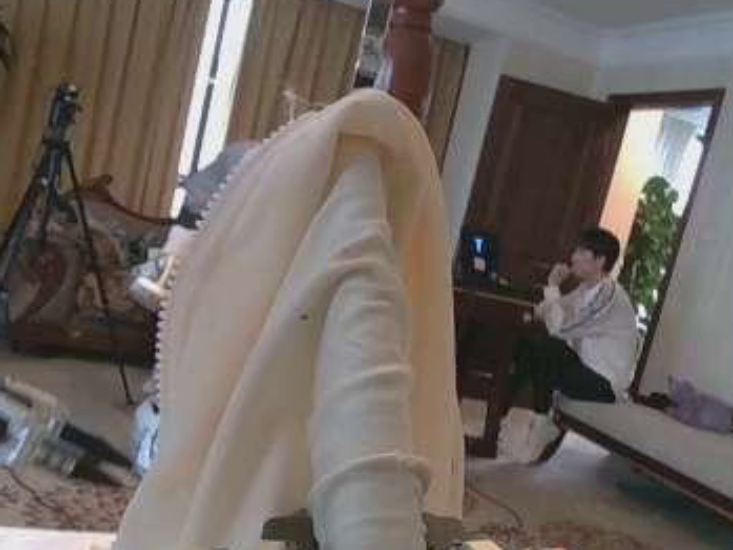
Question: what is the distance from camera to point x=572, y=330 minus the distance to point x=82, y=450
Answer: I'd say 3.41 meters.

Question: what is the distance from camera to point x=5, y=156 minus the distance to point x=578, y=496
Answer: I'd say 0.64 meters.

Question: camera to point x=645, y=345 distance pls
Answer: Depth: 4.65 meters.

